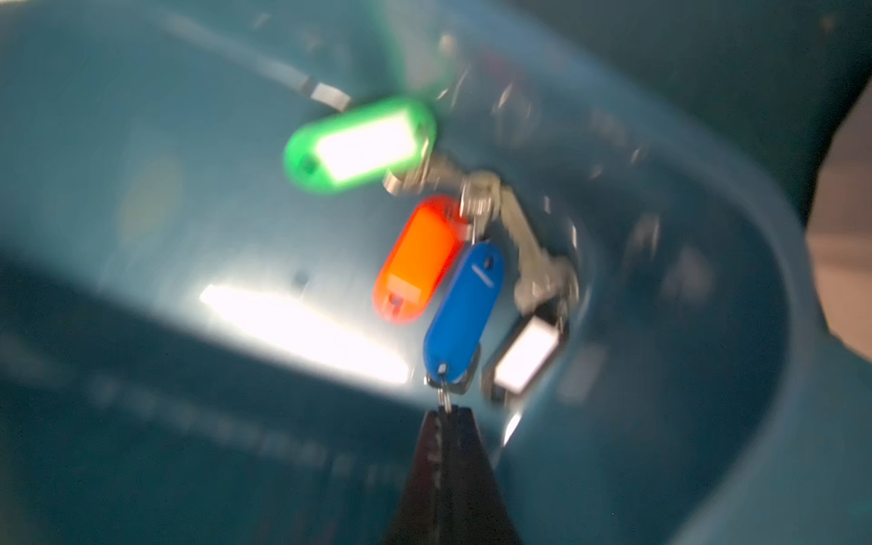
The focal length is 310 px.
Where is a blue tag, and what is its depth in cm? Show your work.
Location: (477, 265)
Endpoints: (442, 301), (486, 322)
Apparent size = √((486 - 442)² + (322 - 301)²) = 49 px
Real size ≈ 1.7 cm
Depth = focal length × real size / apparent size = 310 × 1.7 / 49 = 10.8 cm
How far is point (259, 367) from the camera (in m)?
0.129
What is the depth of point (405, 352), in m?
0.132
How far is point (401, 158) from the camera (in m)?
0.103
